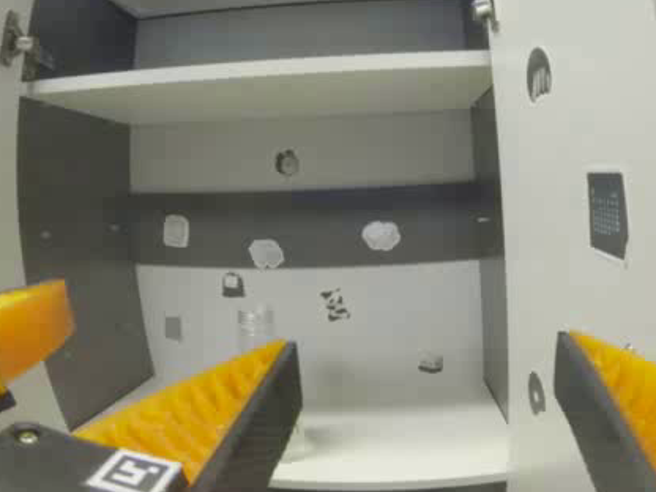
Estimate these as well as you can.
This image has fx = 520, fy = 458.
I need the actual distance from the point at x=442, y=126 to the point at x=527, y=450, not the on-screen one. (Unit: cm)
Roughly 46.3cm in a straight line.
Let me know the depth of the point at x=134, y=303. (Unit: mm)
680mm or so.
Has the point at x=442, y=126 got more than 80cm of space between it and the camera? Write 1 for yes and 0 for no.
0
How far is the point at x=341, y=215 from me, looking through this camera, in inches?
Depth: 26.5in.
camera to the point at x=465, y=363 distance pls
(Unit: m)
0.693m or so.
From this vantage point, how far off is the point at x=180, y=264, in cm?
About 70.0cm from the camera.
